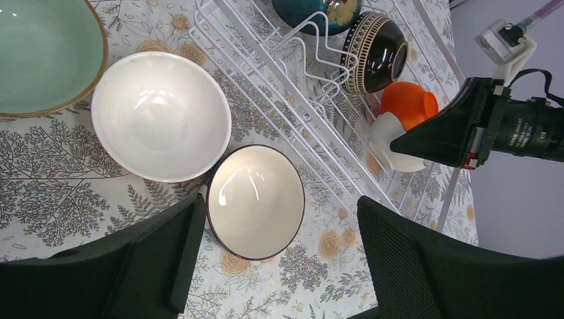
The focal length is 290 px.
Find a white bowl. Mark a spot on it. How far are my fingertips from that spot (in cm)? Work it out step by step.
Where the fingertips would meet: at (279, 198), depth ~ 14.9 cm
White bowl: at (161, 116), depth ~ 29.0 cm
Forward = object depth - fingertip depth = 29.0 - 14.9 = 14.1 cm
Right of the fingertips ~ -12.2 cm
Down from the fingertips ~ -6.5 cm
Straight-line distance = sqrt(forward**2 + right**2 + down**2) = sqrt(14.1**2 + (-12.2)**2 + (-6.5)**2) = 19.7 cm
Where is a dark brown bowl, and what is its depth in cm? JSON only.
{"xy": [376, 54], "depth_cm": 35.9}
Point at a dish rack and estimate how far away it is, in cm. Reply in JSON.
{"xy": [279, 100], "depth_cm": 39.4}
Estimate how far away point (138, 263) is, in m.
0.082
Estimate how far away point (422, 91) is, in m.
0.463
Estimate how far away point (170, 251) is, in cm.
10.5
